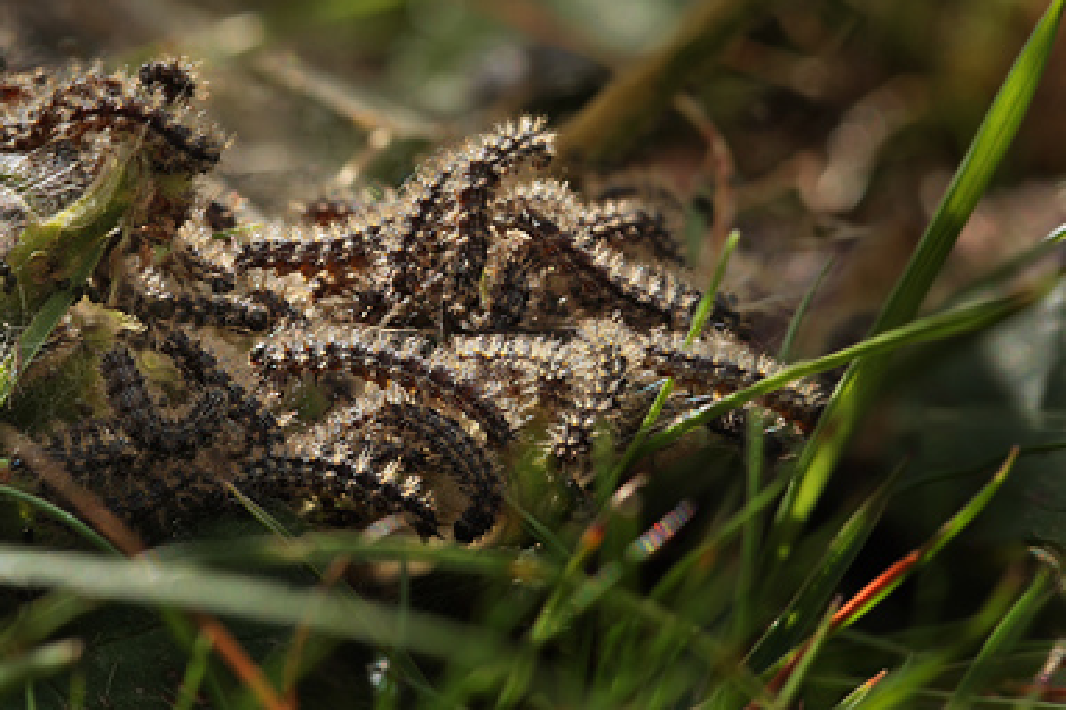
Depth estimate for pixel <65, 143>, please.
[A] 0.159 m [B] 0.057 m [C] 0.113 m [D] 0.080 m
C
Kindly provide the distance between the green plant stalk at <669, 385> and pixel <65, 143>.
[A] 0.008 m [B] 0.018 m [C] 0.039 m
C
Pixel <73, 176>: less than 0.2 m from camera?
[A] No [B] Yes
B
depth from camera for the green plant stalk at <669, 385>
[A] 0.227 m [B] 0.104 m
B
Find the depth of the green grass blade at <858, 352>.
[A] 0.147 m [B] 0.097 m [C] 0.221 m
B
